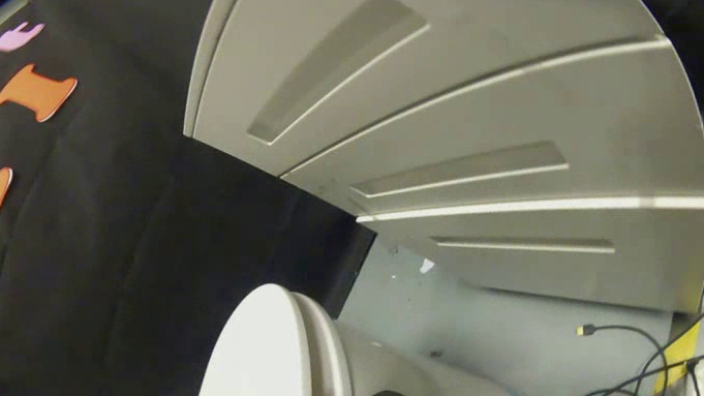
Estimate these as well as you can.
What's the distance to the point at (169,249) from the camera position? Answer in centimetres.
About 83.2 centimetres

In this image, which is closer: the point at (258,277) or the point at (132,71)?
The point at (132,71)

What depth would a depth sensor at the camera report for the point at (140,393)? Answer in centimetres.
About 76.9 centimetres

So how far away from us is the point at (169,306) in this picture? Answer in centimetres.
About 83.2 centimetres

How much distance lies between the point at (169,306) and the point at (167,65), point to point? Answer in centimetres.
About 79.3 centimetres

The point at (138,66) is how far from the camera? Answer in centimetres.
About 74.3 centimetres

